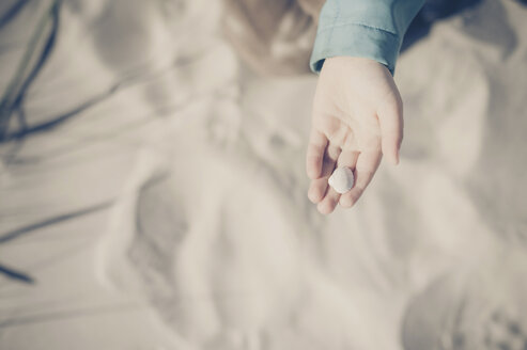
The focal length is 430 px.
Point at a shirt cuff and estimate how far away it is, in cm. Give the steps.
Position in the image: (355, 45)
Opposite edges: (314, 44), (400, 45)
Span in pixels = sqrt((400 - 314)^2 + (45 - 44)^2) = 86 px
True span: about 7.3 cm
Depth = focal length * true span / span in pixels = 430 * 7.3 / 86 = 36.5 cm
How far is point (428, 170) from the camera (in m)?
0.44
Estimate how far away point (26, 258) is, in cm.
43.9
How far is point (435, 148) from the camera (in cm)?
44.3
